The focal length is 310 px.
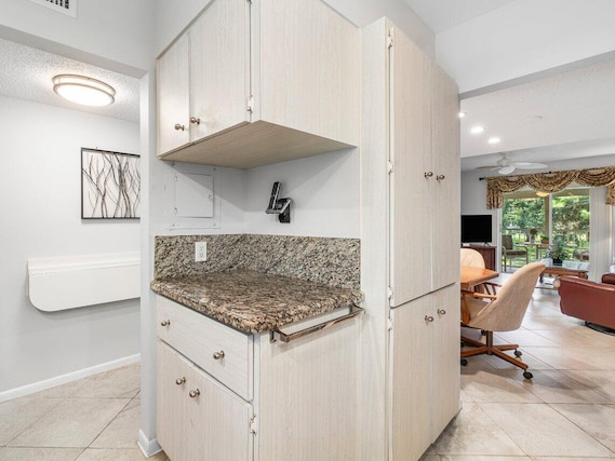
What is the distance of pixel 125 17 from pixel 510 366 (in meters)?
3.86

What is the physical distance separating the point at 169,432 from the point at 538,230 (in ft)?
27.0

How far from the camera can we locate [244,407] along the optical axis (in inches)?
39.3

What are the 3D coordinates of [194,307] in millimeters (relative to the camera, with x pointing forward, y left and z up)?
(1218, 459, -309)

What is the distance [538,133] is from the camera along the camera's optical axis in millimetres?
4166

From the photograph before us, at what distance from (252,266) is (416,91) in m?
1.32

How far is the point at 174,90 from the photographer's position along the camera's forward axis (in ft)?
4.80

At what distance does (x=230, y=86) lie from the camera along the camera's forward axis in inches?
44.1

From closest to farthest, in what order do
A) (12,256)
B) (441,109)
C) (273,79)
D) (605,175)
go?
(273,79) → (441,109) → (12,256) → (605,175)

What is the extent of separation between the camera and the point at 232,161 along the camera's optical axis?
1.73 metres

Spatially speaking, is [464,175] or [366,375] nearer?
[366,375]

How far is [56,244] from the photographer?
2.35 meters

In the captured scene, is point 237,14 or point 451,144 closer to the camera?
point 237,14

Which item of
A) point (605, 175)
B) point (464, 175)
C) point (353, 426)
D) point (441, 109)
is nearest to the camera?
point (353, 426)

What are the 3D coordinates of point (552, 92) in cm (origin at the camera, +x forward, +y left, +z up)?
(286, -218, 123)

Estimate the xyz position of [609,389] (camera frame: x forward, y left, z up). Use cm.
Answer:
(253, -235, -124)

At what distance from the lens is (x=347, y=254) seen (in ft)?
4.71

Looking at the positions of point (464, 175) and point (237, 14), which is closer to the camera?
point (237, 14)

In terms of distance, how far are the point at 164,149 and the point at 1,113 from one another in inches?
64.4

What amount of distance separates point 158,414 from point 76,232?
5.64 feet

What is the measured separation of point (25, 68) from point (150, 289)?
1.60 m

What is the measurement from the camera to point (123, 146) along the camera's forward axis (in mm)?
2698

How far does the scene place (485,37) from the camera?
1.86 meters
